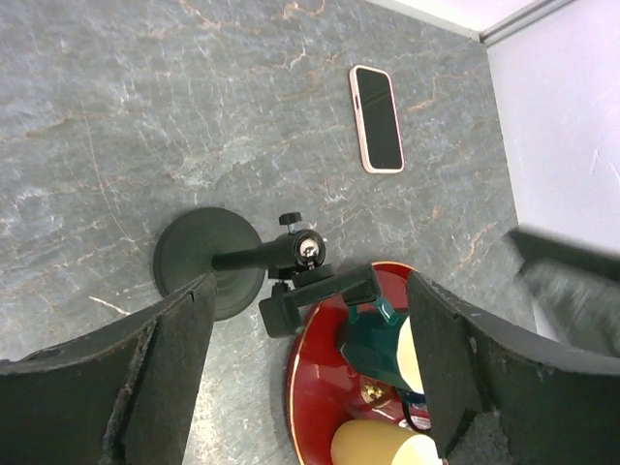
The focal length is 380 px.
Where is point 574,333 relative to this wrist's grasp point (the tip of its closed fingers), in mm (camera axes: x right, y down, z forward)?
(124, 29, 27)

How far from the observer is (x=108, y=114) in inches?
13.42

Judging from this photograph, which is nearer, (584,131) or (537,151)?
(584,131)

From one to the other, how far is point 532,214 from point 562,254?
58.7 cm

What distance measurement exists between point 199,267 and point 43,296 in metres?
0.123

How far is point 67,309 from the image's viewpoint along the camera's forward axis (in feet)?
1.002

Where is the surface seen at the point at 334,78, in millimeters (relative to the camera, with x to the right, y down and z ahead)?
(26, -209, 511)

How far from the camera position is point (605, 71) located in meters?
0.658

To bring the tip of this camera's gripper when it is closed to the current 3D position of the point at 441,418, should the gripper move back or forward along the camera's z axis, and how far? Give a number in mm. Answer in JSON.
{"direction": "back", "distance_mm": 40}

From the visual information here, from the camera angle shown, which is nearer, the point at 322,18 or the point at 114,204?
the point at 114,204

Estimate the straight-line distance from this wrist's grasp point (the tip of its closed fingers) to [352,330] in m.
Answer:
0.297

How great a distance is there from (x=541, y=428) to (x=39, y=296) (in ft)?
1.135

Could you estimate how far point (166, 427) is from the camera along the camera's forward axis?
9.9 cm

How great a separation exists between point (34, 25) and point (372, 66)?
410 mm

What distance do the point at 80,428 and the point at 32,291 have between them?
0.293m

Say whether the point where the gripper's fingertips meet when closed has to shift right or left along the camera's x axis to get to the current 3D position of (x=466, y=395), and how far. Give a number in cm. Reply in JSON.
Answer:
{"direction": "right", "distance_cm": 3.8}

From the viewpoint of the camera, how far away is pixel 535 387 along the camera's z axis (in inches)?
2.47

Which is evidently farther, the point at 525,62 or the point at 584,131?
the point at 525,62

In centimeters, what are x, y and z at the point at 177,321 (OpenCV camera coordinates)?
(-3.9, 2.5, 10.7)

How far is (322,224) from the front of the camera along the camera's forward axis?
46.9cm

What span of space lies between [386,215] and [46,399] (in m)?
0.505

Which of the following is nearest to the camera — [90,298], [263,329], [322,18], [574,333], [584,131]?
[574,333]

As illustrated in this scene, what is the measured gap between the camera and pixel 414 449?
368 mm

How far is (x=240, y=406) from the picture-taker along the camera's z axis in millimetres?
381

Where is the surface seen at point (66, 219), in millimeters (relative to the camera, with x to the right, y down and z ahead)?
(-207, -12, 312)

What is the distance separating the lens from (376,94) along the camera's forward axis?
1.793 ft

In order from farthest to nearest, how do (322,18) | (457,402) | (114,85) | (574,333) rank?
(322,18), (114,85), (574,333), (457,402)
